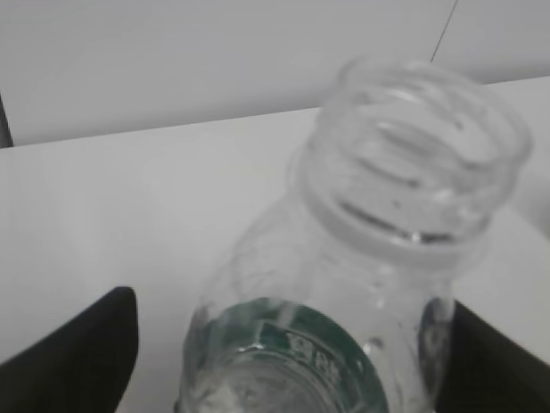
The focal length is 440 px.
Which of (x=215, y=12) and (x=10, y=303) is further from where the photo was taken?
(x=215, y=12)

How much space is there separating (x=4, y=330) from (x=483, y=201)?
326 millimetres

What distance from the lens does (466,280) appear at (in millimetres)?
276

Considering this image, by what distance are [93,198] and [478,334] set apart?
0.788 ft

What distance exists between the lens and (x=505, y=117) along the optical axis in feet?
1.542

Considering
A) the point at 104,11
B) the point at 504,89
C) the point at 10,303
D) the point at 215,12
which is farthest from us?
the point at 504,89

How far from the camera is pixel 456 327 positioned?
10.0cm

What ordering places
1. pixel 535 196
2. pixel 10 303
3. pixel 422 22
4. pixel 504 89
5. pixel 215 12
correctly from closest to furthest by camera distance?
pixel 10 303 < pixel 215 12 < pixel 535 196 < pixel 422 22 < pixel 504 89

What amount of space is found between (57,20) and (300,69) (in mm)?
200

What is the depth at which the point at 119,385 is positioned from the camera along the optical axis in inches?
4.26

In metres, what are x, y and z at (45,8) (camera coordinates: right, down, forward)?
(-0.140, -0.121, 0.267)

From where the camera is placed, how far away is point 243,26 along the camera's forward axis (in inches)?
13.34

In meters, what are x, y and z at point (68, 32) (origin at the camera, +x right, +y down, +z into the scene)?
(-0.134, -0.112, 0.283)

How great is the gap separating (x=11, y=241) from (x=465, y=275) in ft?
0.876

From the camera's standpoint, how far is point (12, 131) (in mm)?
311

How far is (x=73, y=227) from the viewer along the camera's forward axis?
254 mm

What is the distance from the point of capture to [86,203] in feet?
0.887

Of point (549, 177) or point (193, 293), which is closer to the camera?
point (193, 293)

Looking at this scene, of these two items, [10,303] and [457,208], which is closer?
[10,303]

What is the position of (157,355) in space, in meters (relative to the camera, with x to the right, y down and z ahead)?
(-0.054, 0.069, 0.206)

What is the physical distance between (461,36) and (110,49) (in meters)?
0.358

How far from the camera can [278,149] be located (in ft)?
1.156

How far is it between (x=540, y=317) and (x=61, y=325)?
0.264 metres
